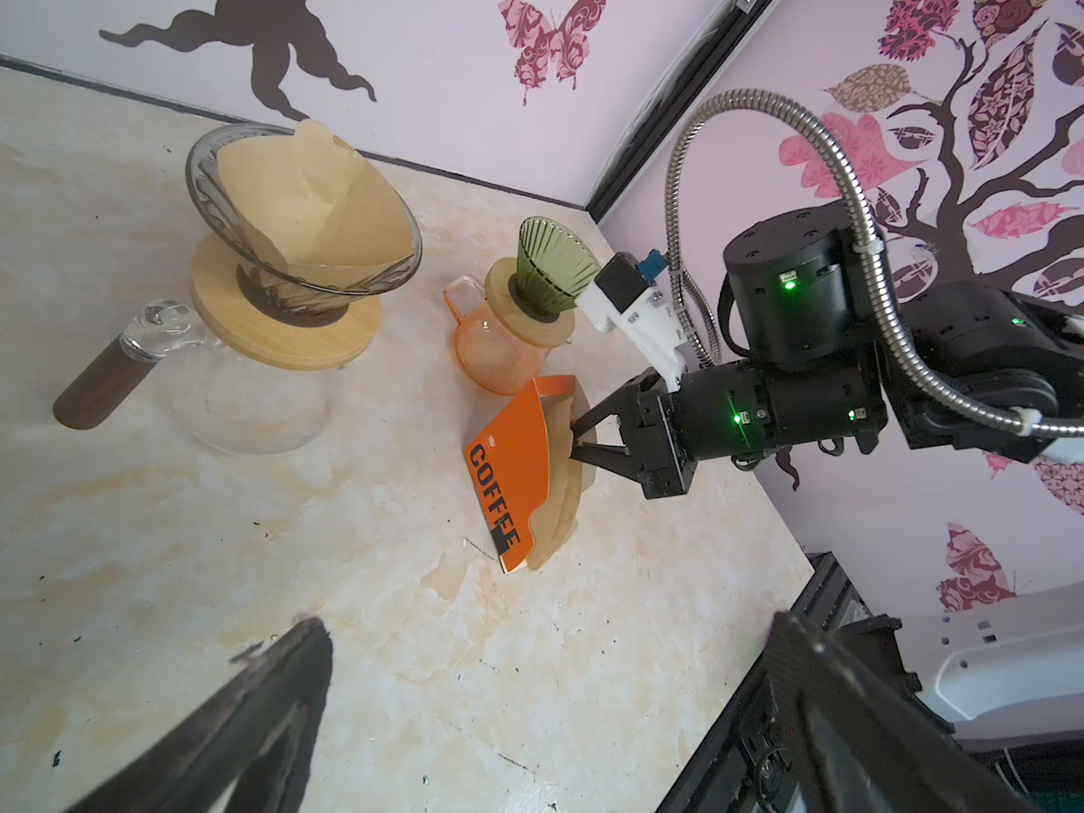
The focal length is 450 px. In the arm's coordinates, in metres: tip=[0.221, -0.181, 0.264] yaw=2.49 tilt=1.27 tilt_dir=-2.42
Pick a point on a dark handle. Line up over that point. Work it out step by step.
Dark handle: at (108, 379)
Where the gripper would land: (297, 771)
Error right in the image ≈ -0.155 m
Error up in the image ≈ 0.139 m
Image right, in the arm's axes = (cos(yaw), sin(yaw)) = (cos(2.49), sin(2.49)) = (-0.795, 0.606)
Image up, in the arm's axes = (-sin(yaw), cos(yaw)) = (-0.606, -0.795)
Move = error right × image right + error up × image up = -0.155 × (-0.795, 0.606) + 0.139 × (-0.606, -0.795) = (0.039, -0.204) m
Goal = tip + move = (0.221, -0.181) + (0.039, -0.204) = (0.260, -0.385) m
Length of the move = √(0.039² + (-0.204)²) = 0.208 m
Already lined up (within 0.02 m)? 0.208 ≥ 0.02, so no
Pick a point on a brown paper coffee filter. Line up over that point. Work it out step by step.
Brown paper coffee filter: at (320, 210)
Where the gripper would land: (297, 771)
Error right in the image ≈ -0.096 m (as if seen from straight overhead; perspective puts the point's pixel right of the landing spot)
Error up in the image ≈ 0.226 m
Image right, in the arm's axes = (cos(yaw), sin(yaw)) = (cos(2.49), sin(2.49)) = (-0.795, 0.606)
Image up, in the arm's axes = (-sin(yaw), cos(yaw)) = (-0.606, -0.795)
Move = error right × image right + error up × image up = -0.096 × (-0.795, 0.606) + 0.226 × (-0.606, -0.795) = (-0.061, -0.238) m
Goal = tip + move = (0.221, -0.181) + (-0.061, -0.238) = (0.160, -0.419) m
Length of the move = √((-0.061)² + (-0.238)²) = 0.246 m
Already lined up (within 0.02 m)? 0.246 ≥ 0.02, so no
